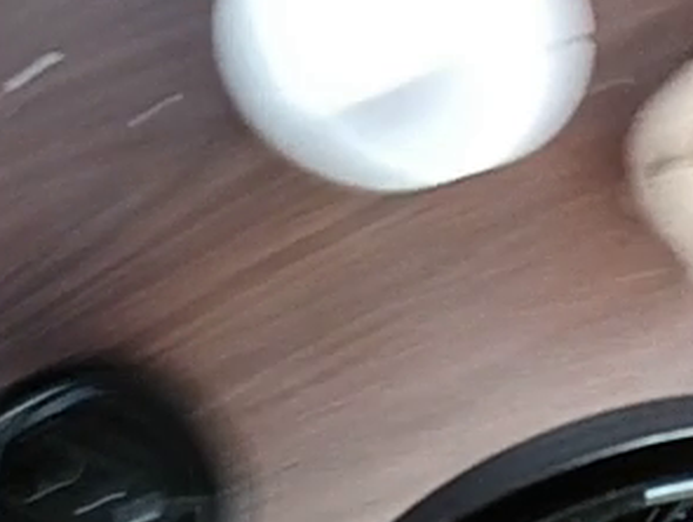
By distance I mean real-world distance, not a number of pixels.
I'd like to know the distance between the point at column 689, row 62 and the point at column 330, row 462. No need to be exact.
~259 millimetres
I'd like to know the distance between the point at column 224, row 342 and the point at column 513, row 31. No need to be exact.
~163 millimetres
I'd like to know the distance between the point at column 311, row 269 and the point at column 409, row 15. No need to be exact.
~111 millimetres
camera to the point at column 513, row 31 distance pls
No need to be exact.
Somewhere near 288 millimetres.
